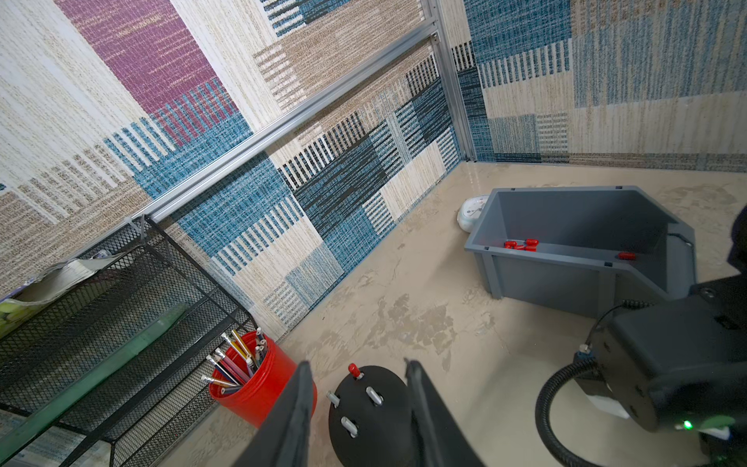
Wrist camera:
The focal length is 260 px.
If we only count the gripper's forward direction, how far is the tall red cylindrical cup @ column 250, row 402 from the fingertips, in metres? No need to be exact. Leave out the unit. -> 0.17
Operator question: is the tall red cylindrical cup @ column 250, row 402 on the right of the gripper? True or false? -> false
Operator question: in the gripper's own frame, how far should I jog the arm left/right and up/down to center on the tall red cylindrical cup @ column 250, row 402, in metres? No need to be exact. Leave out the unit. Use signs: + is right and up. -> [-0.16, -0.30]
